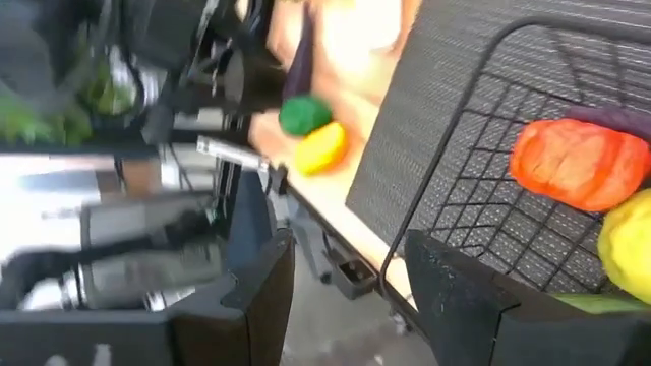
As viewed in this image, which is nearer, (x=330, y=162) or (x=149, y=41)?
(x=149, y=41)

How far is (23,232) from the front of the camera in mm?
4202

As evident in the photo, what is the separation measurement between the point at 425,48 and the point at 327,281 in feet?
5.216

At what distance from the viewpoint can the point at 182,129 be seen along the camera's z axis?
66.2 cm

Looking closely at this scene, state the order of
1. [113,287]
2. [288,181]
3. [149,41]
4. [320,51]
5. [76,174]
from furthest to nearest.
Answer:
[76,174] > [113,287] > [288,181] > [320,51] > [149,41]

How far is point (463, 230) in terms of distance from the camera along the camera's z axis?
348 millimetres

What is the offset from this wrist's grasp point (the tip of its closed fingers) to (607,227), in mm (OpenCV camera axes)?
(176, 9, 104)

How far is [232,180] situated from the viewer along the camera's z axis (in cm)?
77.7

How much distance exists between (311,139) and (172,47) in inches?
9.23

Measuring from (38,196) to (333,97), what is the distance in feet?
17.950

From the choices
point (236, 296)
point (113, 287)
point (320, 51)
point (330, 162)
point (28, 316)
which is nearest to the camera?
point (28, 316)

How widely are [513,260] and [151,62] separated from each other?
375 millimetres

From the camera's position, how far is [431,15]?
36.5 cm

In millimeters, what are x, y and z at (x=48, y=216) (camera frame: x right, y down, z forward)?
(-3669, 414, 4373)

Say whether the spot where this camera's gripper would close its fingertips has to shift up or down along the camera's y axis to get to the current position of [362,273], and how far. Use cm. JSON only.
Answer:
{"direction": "down", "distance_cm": 9.9}

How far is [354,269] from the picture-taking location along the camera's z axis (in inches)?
17.36

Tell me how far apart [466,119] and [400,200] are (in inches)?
4.91

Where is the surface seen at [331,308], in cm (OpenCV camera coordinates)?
(4.8, 67.4, 179.8)

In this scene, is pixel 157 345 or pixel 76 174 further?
pixel 76 174

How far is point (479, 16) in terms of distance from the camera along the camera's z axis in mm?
323

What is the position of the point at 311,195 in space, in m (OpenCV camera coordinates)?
(-0.018, 0.018, 0.559)

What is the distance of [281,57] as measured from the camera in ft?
1.997

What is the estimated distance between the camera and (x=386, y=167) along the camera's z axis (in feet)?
1.402

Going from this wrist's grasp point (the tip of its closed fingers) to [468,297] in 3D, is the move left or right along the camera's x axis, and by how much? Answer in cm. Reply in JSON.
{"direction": "right", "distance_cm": 2.1}

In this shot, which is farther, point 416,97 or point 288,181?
point 288,181

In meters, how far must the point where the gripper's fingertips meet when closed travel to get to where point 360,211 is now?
0.363

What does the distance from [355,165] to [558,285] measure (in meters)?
0.273
